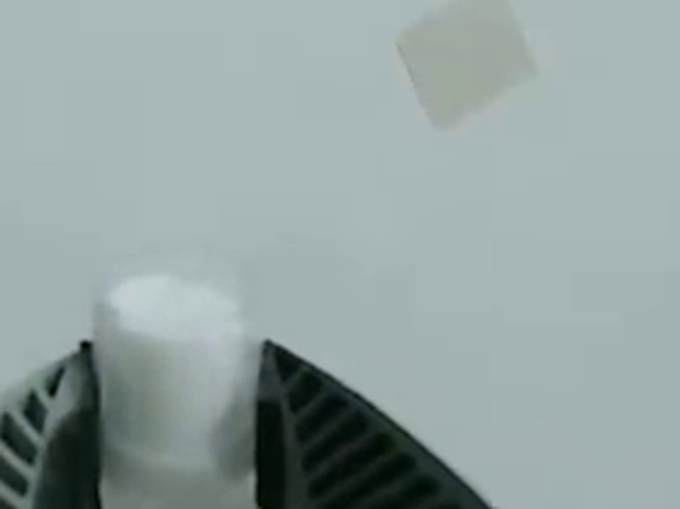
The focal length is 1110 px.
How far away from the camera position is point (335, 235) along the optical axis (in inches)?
19.51

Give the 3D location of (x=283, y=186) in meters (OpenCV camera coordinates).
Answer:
(-0.024, -0.030, 0.479)

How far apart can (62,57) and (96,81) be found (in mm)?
17

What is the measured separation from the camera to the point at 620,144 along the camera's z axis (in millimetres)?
514

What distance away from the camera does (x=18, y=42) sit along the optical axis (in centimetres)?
41.7

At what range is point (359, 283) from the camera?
0.508m

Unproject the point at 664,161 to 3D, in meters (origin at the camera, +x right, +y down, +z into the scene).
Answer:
(0.148, -0.043, 0.522)

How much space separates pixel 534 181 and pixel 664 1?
9.5 cm

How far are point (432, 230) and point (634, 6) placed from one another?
130mm

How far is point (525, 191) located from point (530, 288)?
1.91 inches

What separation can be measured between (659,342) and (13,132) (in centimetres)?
32.4

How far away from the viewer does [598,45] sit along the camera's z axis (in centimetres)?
49.5

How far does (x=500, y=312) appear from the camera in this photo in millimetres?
530

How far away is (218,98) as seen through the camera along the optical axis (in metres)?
0.454

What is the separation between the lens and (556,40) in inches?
19.28

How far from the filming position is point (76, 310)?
1.540 feet

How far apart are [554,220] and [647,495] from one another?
0.165 meters

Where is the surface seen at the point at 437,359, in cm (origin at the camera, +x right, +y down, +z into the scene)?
(4.6, 5.0, 53.1)
